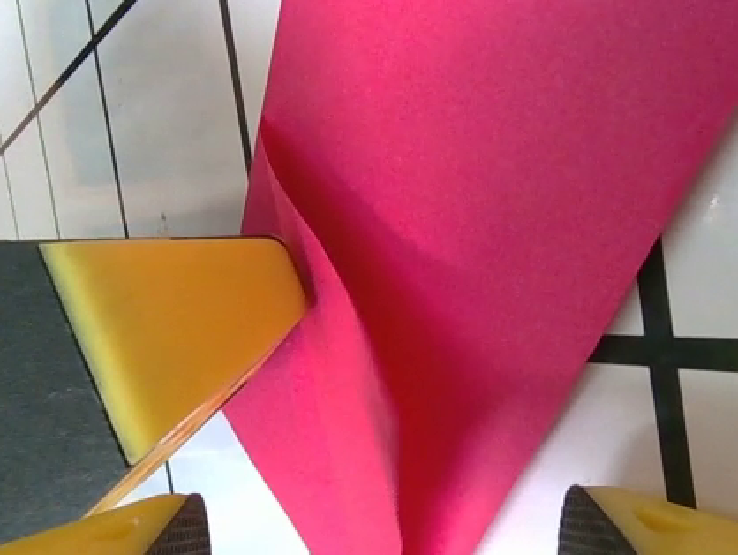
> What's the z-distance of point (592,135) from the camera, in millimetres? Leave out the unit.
88
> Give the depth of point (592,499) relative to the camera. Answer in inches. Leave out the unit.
3.3
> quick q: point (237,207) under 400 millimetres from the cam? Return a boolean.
True
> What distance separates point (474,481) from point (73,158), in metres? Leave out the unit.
0.236
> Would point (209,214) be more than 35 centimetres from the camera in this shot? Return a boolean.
False
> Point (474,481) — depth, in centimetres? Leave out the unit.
11.5
